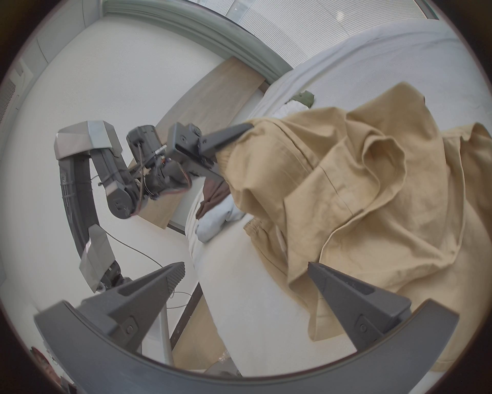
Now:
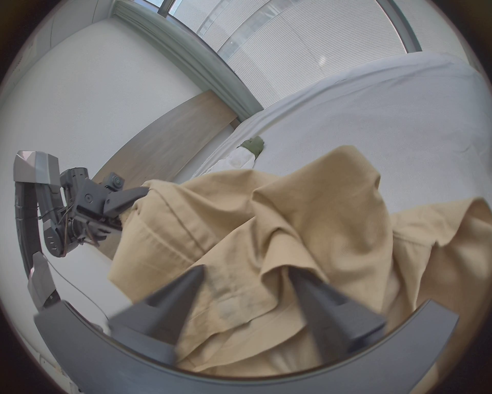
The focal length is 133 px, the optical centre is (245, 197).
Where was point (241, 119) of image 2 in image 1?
[270, 82]
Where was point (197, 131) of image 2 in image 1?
[228, 98]
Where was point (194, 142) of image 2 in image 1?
[228, 109]
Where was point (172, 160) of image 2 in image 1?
[210, 129]
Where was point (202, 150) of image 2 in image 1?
[236, 116]
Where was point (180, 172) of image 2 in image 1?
hidden
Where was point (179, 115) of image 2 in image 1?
[208, 85]
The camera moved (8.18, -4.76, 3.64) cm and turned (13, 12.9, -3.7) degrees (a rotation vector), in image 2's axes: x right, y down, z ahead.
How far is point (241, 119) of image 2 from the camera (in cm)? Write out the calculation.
Match in image 1: (270, 82)
Lens distortion: too large to triangulate
Estimated depth: about 120.3 cm
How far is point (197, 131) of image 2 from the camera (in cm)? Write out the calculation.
Match in image 1: (228, 98)
Lens distortion: too large to triangulate
Estimated depth: about 92.8 cm
